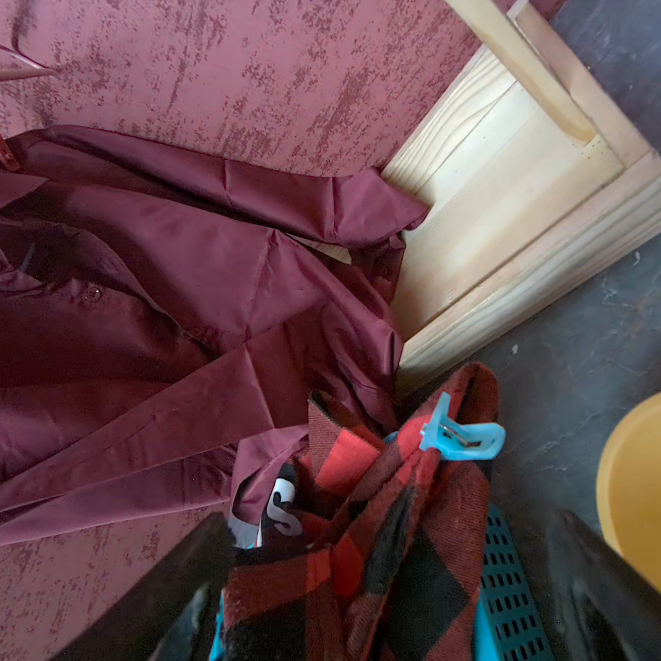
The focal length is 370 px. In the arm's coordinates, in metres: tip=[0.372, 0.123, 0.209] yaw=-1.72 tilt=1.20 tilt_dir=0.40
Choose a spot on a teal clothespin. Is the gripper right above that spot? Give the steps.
Teal clothespin: pixel (464, 440)
Spot straight below the gripper: (633, 530)
Gap right in the image ≈ -0.032 m
Gap up in the image ≈ 0.034 m
Image right, in the arm's axes = (cos(yaw), sin(yaw)) = (cos(-1.72), sin(-1.72)) = (-0.149, -0.989)
Image up, in the arm's axes = (-sin(yaw), cos(yaw)) = (0.989, -0.149)
Move = gap right * image right + gap up * image up = -0.032 * (-0.149, -0.989) + 0.034 * (0.989, -0.149) = (0.038, 0.027) m
New position = tip + move = (0.372, 0.123) + (0.038, 0.027) = (0.410, 0.150) m
Distance to move = sqrt(0.038^2 + 0.027^2) = 0.047 m
Lined up (within 0.02 m)? 0.047 >= 0.02, so no
